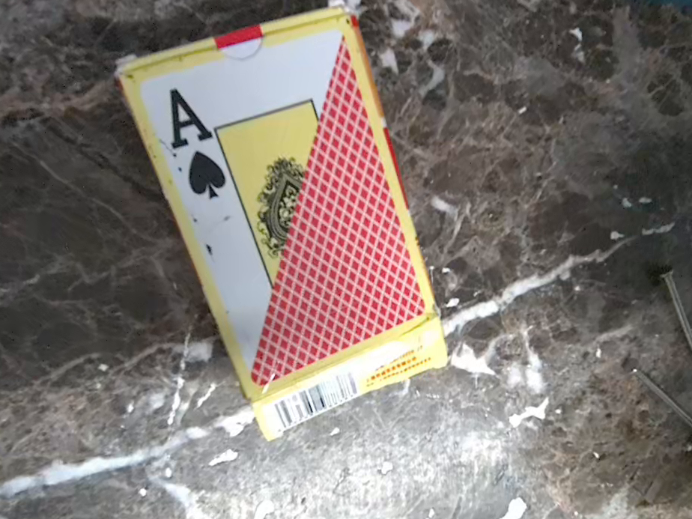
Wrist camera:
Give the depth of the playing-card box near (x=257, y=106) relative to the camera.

140 mm

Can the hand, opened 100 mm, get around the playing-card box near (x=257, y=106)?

Yes

